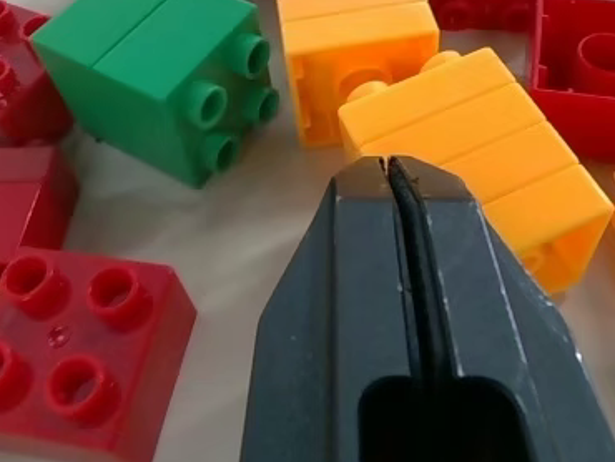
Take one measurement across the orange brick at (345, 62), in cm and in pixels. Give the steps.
Real size: about 3.0 cm
Endpoints: (288, 71), (436, 48)
Apparent size = sqrt((436 - 288)^2 + (71 - 48)^2) = 150 px
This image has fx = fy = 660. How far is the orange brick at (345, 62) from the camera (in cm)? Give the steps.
Distance = focal length * real size / apparent size = 660 * 3.0 / 150 = 13.2 cm
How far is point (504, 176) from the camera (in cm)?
10.9
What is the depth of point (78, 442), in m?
0.097
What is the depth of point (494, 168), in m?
0.110
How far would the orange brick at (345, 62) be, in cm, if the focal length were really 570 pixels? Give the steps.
Distance = focal length * real size / apparent size = 570 * 3.0 / 150 = 11.4 cm
